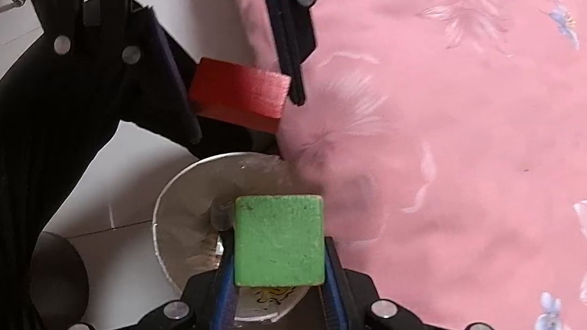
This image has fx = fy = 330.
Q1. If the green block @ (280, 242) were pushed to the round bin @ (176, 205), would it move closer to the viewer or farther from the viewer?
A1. farther

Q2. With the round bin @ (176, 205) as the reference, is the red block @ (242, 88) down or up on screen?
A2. up

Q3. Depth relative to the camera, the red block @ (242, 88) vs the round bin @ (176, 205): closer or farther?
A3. closer

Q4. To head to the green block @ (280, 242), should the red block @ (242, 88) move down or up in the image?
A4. down

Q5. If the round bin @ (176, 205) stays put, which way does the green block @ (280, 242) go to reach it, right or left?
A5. left

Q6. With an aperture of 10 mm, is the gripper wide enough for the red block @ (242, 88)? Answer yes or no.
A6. no

